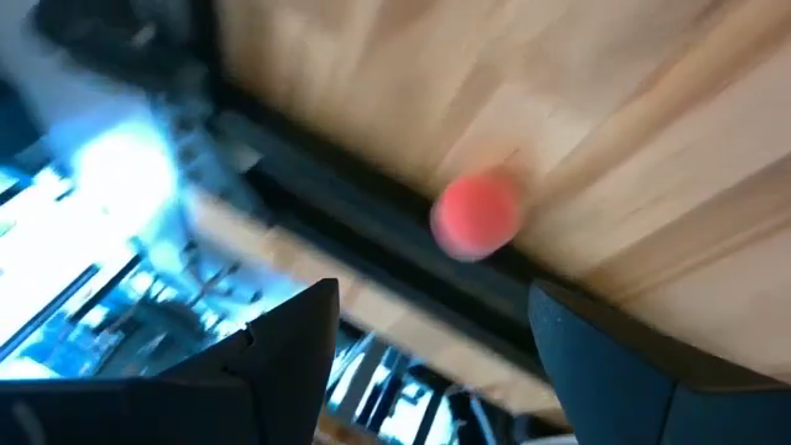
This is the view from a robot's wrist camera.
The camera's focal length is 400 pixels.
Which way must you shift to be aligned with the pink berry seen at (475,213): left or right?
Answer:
Right
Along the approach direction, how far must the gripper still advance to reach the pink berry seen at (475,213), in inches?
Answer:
1.7in
